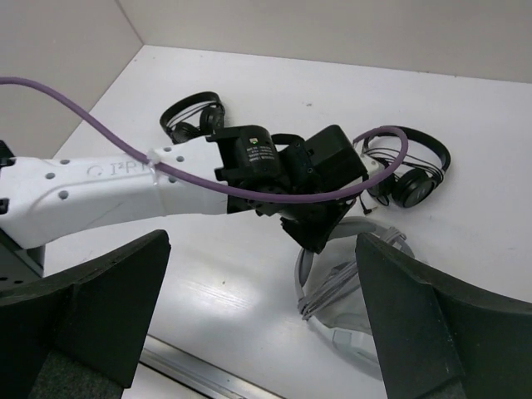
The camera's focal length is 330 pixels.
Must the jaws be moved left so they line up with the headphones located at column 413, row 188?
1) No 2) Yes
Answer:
1
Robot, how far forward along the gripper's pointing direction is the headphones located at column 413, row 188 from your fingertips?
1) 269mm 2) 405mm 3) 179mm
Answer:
1
